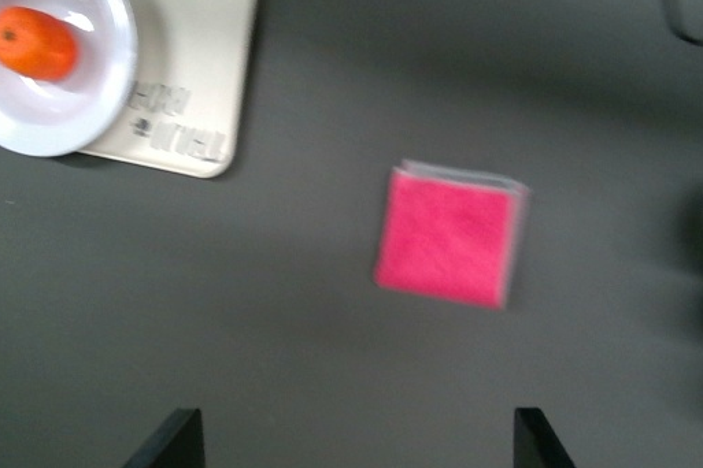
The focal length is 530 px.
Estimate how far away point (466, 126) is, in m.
0.496
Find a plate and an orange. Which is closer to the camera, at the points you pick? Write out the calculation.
Plate: at (96, 89), depth ≈ 55.2 cm
Orange: at (32, 44), depth ≈ 50.1 cm
Comparison: 50.1 < 55.2
Closer to the camera: orange
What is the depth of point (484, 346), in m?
0.517
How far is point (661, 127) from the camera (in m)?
0.468
